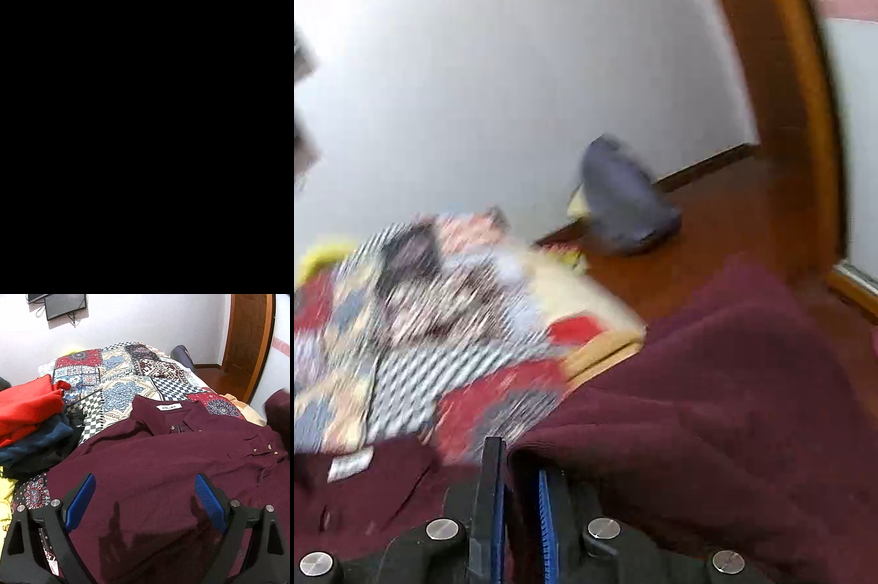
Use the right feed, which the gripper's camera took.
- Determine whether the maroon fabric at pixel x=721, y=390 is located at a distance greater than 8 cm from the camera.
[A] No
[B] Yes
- B
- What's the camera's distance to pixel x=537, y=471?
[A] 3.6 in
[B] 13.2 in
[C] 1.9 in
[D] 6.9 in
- A
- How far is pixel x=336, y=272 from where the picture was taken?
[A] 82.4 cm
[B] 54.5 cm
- A
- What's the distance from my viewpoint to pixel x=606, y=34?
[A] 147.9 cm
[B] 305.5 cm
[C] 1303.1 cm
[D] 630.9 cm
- A
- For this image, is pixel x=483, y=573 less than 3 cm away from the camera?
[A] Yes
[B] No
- B
